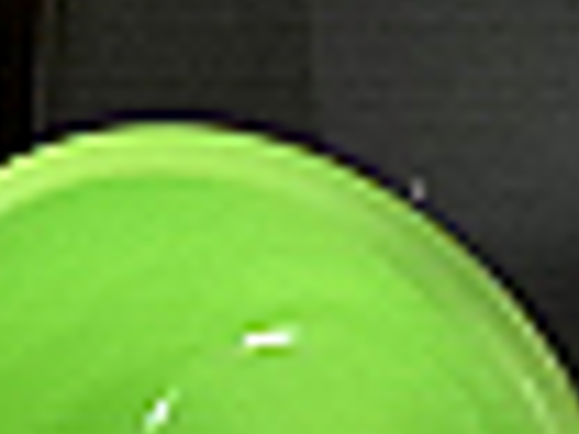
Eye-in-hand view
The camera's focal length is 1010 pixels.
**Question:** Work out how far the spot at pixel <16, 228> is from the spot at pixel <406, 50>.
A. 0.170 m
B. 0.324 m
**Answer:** B

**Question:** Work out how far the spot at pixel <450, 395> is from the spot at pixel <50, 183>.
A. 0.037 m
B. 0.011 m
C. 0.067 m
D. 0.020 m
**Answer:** C

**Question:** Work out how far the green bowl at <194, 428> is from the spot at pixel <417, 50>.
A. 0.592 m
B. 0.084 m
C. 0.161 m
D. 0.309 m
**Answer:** D

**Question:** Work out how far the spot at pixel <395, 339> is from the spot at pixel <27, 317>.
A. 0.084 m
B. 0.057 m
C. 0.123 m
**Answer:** B

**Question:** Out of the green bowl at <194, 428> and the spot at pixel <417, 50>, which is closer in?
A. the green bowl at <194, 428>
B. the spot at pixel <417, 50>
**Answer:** A

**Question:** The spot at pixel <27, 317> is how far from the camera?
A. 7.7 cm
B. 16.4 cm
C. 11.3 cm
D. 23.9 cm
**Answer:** B

